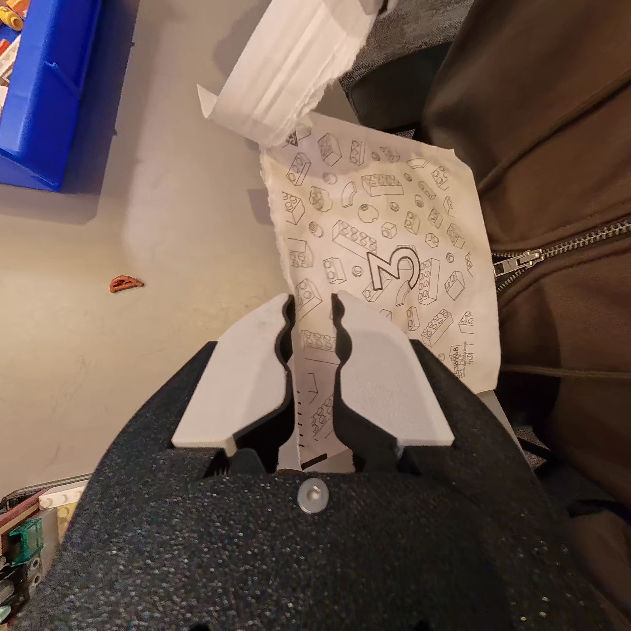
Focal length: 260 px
Q1. Estimate how far the point at column 271, row 30 lies from the brick-printed paper bag located at column 375, row 232 in the physical scene.
[A] 53 mm
[B] 28 mm
[C] 99 mm
A1. [C] 99 mm

Q2. Estimate how far the point at column 506, row 237 lies from the point at column 188, row 306 in the physical scene.
[A] 236 mm
[B] 490 mm
[C] 1014 mm
A2. [A] 236 mm

Q3. Estimate how far the point at column 264, row 298 lies from the point at column 425, row 14 in the physical scene.
[A] 1878 mm
[B] 531 mm
[C] 283 mm
[D] 999 mm
A3. [A] 1878 mm

Q4. Estimate how far the point at column 83, row 468 lies from the point at column 357, row 423 in the physical scene.
[A] 214 mm
[B] 419 mm
[C] 109 mm
A4. [A] 214 mm

Q5. camera to the brick-printed paper bag located at column 375, row 232 distance pls
[A] 1095 mm
[B] 578 mm
[C] 305 mm
[D] 161 mm
A5. [D] 161 mm

Q6. Depth to the point at column 264, row 298, please.
[A] 125 mm
[B] 206 mm
[C] 340 mm
[D] 76 mm
A6. [B] 206 mm

Q7. Can you tell how far the point at column 506, row 237 is from the camera?
[A] 188 mm
[B] 78 mm
[C] 122 mm
A7. [A] 188 mm

